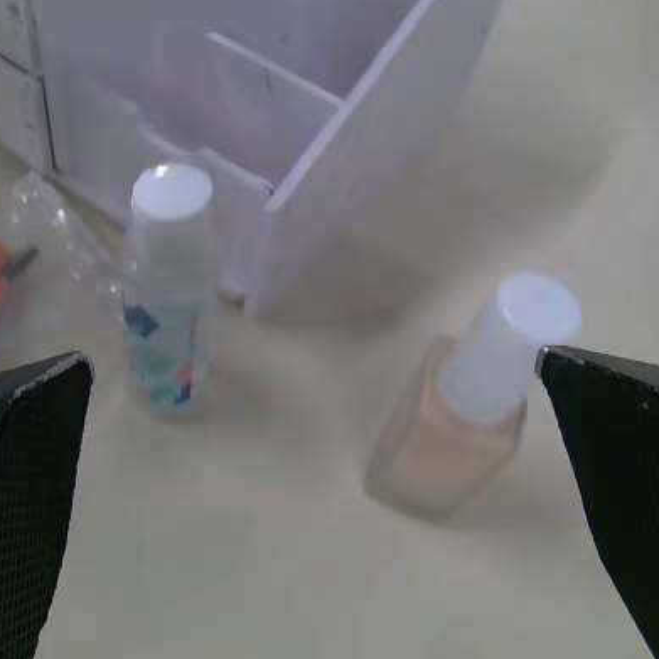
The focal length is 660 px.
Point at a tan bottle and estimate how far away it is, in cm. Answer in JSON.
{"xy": [450, 435], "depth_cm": 19.7}
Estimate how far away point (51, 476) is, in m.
0.08
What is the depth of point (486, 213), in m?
0.35
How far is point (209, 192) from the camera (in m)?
0.18
